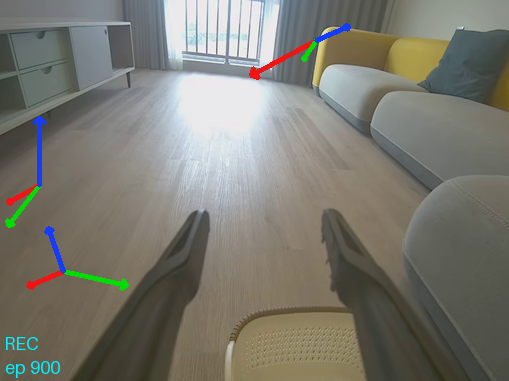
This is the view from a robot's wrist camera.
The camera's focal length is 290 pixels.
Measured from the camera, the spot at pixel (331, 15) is 293.7 centimeters away.
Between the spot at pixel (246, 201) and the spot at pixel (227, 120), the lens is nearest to the spot at pixel (246, 201).
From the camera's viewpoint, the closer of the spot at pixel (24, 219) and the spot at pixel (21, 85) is the spot at pixel (24, 219).
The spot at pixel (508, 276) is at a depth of 43.1 centimeters.
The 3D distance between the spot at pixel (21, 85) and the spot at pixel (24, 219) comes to 58.1 centimeters.
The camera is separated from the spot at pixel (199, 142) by 148.3 centimeters.
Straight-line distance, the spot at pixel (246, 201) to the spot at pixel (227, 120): 93.3 centimeters.
